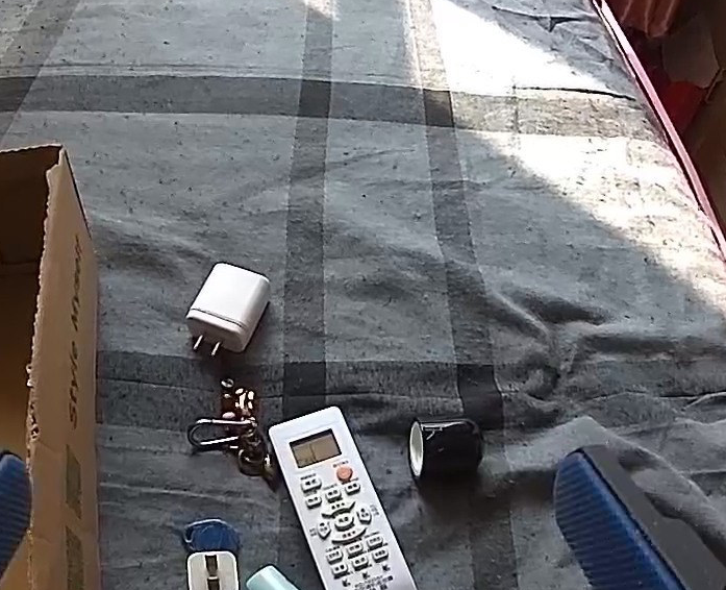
Of the surface at (49,129) and the surface at (451,347), the more distant from the viewpoint is the surface at (49,129).
Comparing the surface at (31,302) and the surface at (471,148), the smaller distance from the camera belongs to the surface at (31,302).
The distance from the camera to the surface at (624,224) is 52 cm.
The distance from the camera to the surface at (128,416) is 38 cm.
Relative to the camera, the surface at (14,298) sits at a depth of 41 cm.
The surface at (451,347) lies at a distance from the surface at (49,129) of about 39 cm.
The direct distance between the surface at (31,302) and the surface at (471,148) works out to 39 cm.
